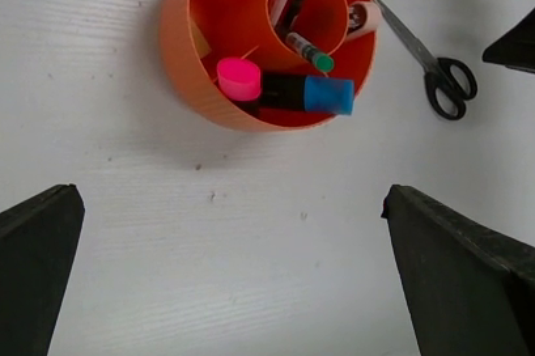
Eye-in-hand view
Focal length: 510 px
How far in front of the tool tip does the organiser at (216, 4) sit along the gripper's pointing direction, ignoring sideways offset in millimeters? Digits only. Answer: 240
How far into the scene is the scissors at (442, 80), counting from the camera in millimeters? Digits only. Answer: 529
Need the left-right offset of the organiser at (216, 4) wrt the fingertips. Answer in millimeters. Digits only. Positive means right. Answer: -21
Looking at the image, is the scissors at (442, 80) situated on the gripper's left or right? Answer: right
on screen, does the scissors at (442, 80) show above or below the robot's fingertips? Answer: above
